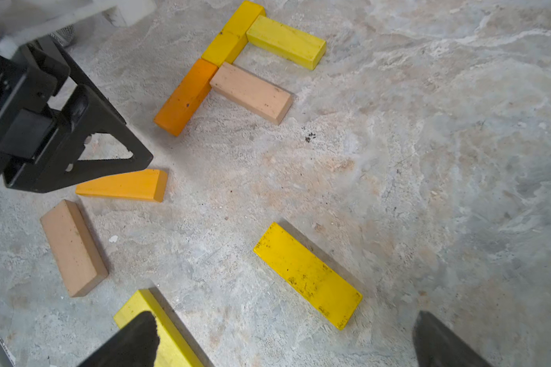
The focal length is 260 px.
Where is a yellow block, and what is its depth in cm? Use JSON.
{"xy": [306, 275], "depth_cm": 21.4}
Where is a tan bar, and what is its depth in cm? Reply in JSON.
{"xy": [251, 91], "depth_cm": 28.3}
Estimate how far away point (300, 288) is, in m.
0.212
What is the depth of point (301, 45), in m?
0.293
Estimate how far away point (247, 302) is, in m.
0.229
